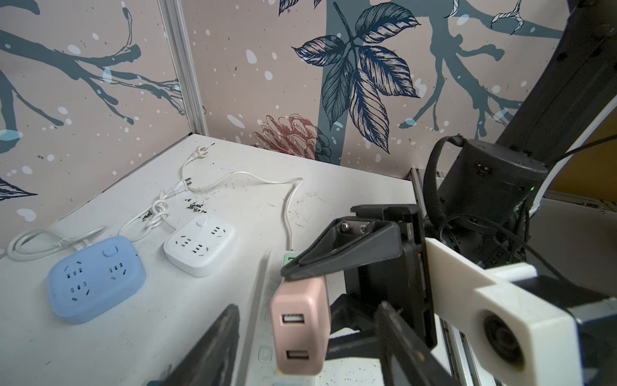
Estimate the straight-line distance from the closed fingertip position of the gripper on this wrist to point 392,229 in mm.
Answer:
80

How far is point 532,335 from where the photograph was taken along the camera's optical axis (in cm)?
8.3

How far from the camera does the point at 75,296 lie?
0.951 ft

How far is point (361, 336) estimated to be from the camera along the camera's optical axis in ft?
0.461

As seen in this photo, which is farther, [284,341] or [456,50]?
[456,50]

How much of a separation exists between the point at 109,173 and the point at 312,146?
0.541m

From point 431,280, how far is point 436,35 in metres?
0.520

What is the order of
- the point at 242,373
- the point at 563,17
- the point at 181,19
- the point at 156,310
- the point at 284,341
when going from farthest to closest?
the point at 181,19, the point at 563,17, the point at 156,310, the point at 242,373, the point at 284,341

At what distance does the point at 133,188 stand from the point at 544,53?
0.938 meters

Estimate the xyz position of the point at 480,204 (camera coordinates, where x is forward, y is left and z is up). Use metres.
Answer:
(0.183, -0.146, -0.013)

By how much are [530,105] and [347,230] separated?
0.670ft

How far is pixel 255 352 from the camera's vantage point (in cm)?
26.3

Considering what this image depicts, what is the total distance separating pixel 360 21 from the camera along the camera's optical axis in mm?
481

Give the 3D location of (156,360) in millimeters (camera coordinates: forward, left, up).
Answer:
(273, 190, -202)

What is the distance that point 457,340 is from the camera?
31.3 cm

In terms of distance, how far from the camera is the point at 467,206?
189 millimetres

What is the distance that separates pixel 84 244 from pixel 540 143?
647 millimetres

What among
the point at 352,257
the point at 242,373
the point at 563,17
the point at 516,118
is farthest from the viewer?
the point at 563,17

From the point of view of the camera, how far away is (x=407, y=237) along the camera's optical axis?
0.158 metres

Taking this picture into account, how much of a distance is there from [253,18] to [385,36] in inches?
12.63

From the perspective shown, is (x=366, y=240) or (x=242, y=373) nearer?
(x=366, y=240)

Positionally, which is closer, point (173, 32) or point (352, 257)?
point (352, 257)

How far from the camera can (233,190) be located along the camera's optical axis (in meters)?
0.526

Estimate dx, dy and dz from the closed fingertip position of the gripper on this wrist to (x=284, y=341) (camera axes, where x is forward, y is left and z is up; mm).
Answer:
(20, 11, -25)

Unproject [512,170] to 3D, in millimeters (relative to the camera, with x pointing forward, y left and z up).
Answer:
(165, -157, 13)

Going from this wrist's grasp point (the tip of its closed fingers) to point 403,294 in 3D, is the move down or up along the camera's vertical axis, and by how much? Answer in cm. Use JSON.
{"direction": "down", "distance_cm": 1.9}

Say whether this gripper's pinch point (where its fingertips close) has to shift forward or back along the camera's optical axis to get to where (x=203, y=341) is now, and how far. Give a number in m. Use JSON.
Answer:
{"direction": "back", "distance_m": 0.022}
